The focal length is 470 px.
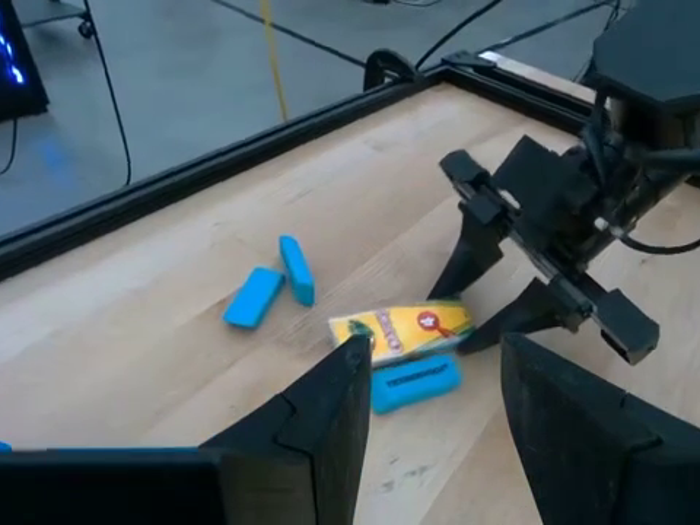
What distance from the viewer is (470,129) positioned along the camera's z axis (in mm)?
553

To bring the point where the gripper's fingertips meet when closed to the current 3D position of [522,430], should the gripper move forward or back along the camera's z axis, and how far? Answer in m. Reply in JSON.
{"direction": "back", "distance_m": 0.020}

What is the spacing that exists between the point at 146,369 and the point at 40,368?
58 mm

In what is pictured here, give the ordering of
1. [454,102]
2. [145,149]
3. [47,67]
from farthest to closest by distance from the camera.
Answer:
[47,67] → [145,149] → [454,102]

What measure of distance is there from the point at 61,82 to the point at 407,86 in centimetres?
243.9

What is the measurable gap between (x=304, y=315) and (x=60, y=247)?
0.18 meters

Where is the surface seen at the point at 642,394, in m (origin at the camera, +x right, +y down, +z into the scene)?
(0.194, 0.088, 0.296)

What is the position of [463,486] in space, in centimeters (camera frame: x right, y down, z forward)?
(6.1, 12.0, 24.7)

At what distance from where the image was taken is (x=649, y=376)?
1.006 ft

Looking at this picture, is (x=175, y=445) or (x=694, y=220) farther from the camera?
(x=694, y=220)

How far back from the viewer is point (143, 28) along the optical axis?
3063mm

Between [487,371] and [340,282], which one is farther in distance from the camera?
[340,282]

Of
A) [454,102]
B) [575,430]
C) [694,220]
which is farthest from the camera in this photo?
[454,102]

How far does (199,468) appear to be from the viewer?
0.04 m

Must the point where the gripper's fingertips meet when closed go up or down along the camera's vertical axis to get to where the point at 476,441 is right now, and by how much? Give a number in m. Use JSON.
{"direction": "down", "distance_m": 0.083}

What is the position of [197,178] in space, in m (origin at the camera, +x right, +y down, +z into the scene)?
(-0.129, -0.071, 0.415)

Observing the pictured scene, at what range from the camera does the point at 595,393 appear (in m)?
0.07

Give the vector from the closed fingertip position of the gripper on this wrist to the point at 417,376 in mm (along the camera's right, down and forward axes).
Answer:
(23, 50, 178)

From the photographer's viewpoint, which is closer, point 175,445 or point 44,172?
point 175,445

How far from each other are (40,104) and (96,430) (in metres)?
2.40

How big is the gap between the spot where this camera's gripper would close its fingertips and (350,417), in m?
0.04

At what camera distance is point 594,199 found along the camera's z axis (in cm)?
23.6

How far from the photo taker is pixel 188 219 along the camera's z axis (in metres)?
0.39

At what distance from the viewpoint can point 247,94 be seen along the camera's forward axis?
8.264 ft

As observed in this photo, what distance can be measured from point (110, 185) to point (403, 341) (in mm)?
1830

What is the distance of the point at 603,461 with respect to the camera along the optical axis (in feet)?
0.20

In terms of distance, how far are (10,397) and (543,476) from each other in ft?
0.96
